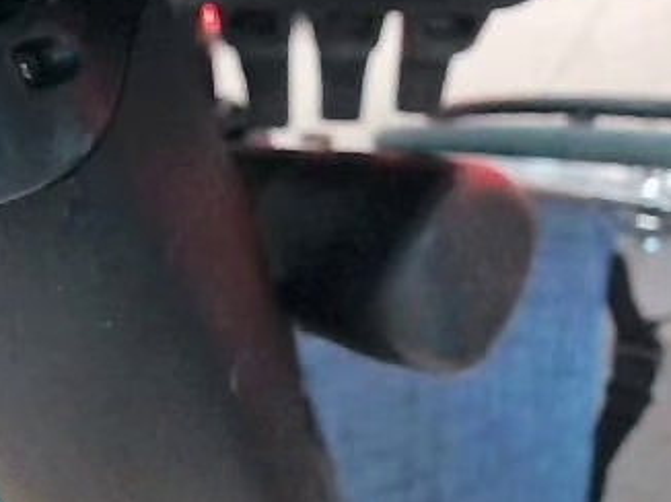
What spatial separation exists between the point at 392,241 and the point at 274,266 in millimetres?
22

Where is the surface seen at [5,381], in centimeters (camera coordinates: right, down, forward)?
(-3.4, 1.3, 6.3)

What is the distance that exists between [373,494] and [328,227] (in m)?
0.231

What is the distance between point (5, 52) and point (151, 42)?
0.014 m

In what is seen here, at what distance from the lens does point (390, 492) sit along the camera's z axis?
31.5 cm

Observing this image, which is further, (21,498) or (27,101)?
(21,498)

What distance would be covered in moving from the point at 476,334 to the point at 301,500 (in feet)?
0.155

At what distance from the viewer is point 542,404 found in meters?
0.409

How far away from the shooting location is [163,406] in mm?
69

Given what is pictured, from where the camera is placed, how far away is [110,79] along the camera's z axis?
5.5 cm

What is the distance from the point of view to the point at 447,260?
0.108 metres

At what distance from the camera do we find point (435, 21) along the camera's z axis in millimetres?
106

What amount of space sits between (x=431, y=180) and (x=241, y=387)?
5.0 cm

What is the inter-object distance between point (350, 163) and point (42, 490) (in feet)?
0.231

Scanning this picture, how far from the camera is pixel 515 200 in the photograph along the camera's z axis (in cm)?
11.3

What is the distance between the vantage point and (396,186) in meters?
0.106

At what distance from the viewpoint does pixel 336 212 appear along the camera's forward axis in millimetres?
109

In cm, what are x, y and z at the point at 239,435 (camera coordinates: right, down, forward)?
(-1.1, 2.1, 7.4)

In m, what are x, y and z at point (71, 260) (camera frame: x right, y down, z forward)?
(-0.026, 0.001, 0.059)
